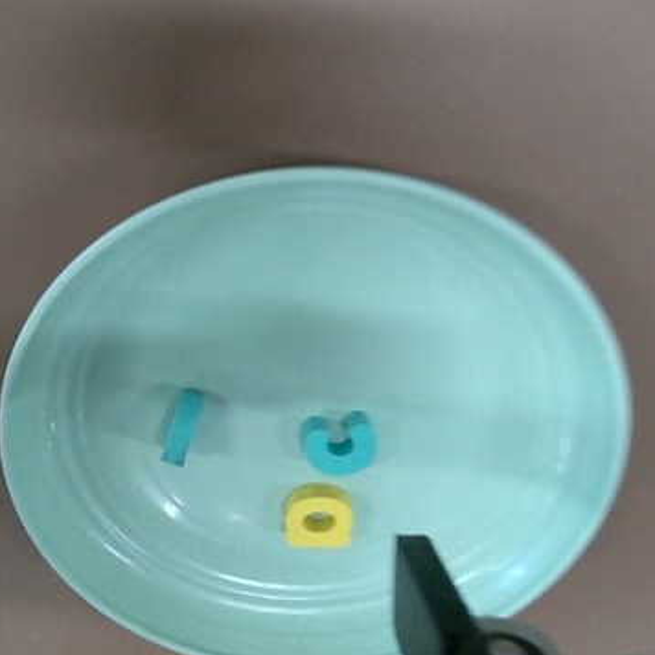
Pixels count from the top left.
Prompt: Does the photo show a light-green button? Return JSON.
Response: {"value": false}

